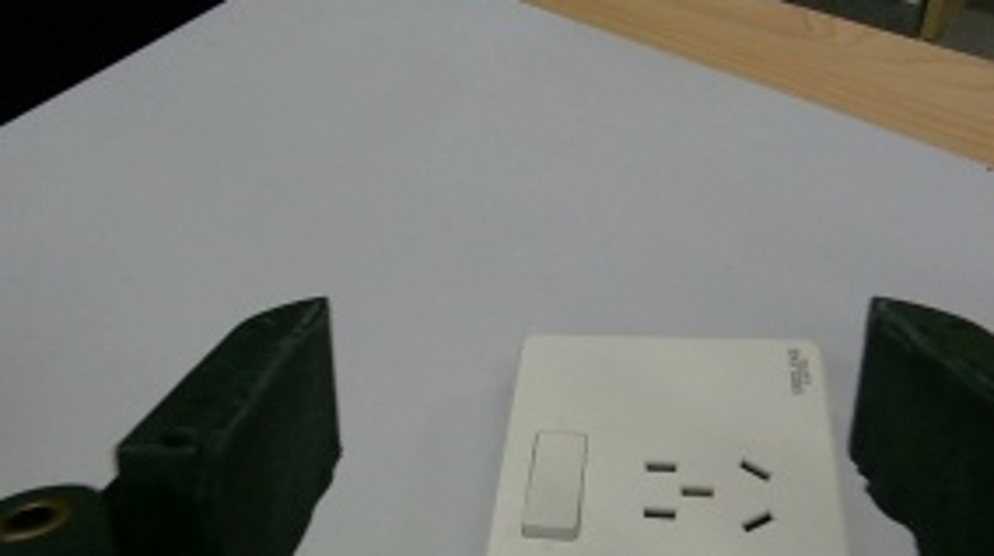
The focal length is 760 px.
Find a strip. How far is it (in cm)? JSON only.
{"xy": [670, 547], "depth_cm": 18.0}
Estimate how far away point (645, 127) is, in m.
0.323
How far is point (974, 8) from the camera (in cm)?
140.0
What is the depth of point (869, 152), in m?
0.294
